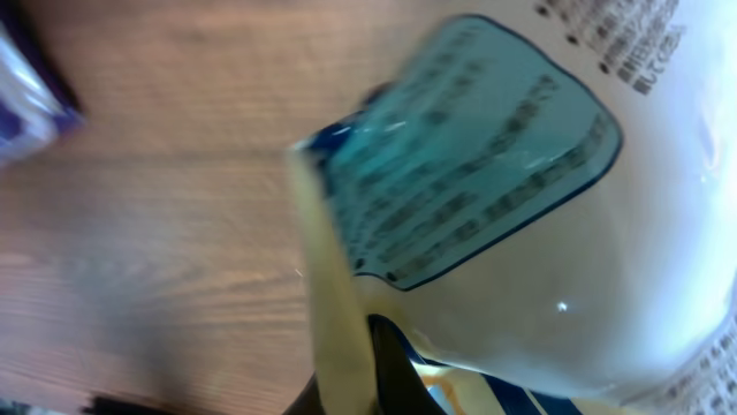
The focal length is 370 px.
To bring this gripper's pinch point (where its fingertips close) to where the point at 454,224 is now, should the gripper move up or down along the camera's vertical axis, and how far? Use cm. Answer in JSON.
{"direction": "up", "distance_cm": 2.5}

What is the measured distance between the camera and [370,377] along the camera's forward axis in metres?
0.069

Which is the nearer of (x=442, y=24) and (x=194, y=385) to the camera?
(x=442, y=24)

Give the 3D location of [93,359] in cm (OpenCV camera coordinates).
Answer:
(-28.6, 16.1, 39.0)

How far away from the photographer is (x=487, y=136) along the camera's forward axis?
0.571 feet

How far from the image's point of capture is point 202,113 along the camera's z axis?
0.217 m

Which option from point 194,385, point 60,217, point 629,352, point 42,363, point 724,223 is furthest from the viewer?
point 42,363

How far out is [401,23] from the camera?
166mm

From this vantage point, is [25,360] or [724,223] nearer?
[724,223]

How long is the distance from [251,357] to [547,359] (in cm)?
22.6

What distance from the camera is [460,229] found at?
19.7 centimetres

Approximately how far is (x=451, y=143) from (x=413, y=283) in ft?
0.274

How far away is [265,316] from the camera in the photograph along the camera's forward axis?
0.922 ft

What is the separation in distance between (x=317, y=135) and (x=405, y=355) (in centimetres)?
14.9

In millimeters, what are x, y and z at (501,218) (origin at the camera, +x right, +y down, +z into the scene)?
(69, 6, 189)

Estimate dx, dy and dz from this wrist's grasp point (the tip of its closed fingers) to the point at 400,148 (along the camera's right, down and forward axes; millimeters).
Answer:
(18, -64, 94)

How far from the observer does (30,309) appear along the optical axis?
380mm

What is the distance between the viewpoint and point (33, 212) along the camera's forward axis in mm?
305

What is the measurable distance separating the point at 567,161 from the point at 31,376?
0.617 m

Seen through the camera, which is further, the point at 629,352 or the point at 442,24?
the point at 629,352

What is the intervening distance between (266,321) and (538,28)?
253mm

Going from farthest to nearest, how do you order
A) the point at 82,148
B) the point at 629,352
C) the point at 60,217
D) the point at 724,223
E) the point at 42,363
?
1. the point at 42,363
2. the point at 60,217
3. the point at 82,148
4. the point at 629,352
5. the point at 724,223

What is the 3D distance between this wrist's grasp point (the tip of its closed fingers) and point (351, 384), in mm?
30

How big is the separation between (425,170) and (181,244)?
0.627 feet

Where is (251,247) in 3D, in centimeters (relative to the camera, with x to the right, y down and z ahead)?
(-7.7, 2.8, 25.3)

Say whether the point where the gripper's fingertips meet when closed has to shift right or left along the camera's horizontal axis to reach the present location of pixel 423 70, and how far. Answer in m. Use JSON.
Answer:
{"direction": "right", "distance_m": 0.027}

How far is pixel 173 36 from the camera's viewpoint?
0.655ft
